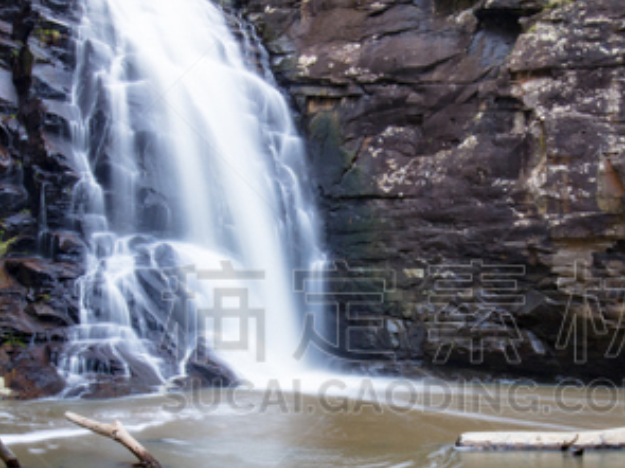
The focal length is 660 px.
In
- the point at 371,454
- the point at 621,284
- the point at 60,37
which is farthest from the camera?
the point at 60,37

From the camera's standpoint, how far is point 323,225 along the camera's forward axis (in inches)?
496

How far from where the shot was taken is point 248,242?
1230cm

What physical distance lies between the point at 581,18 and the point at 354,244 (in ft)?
17.0

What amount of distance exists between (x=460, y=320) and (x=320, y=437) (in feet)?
17.2

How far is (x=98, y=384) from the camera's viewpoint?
927 cm

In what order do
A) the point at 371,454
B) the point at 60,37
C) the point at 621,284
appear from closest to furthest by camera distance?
the point at 371,454 → the point at 621,284 → the point at 60,37

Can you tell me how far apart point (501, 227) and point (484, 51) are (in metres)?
3.05

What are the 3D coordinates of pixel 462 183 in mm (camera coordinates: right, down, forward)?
(2614, -776, 11109)

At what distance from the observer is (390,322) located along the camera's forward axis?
11.7 m

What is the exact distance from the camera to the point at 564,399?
28.0 ft

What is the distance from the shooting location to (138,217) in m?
12.0

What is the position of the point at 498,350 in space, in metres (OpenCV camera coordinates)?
(3.22, 2.01, 10.69)

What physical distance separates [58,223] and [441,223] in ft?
20.5

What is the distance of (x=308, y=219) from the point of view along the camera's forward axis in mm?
12670

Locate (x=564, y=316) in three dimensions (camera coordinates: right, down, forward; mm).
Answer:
(4103, 1354, 10059)

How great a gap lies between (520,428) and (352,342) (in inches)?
228

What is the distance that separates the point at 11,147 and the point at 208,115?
3.26 metres

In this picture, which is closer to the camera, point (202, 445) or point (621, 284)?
point (202, 445)

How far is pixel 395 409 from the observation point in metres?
7.95

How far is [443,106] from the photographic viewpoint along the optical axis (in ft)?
38.3

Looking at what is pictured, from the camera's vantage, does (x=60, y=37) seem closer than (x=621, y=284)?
No
